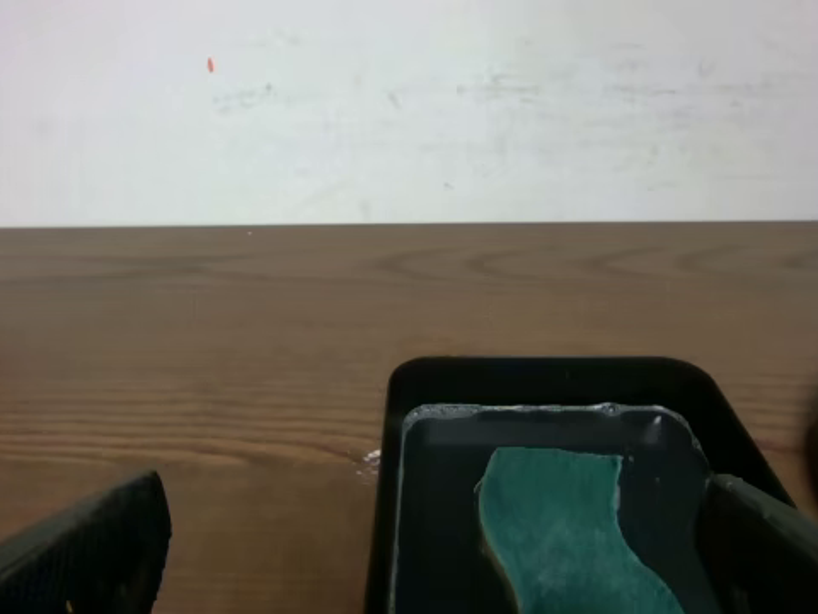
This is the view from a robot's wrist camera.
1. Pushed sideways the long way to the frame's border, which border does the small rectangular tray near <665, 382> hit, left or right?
Left.
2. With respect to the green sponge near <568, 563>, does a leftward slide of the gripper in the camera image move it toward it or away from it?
Away from it.
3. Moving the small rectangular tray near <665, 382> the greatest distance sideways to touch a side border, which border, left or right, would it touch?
Left.
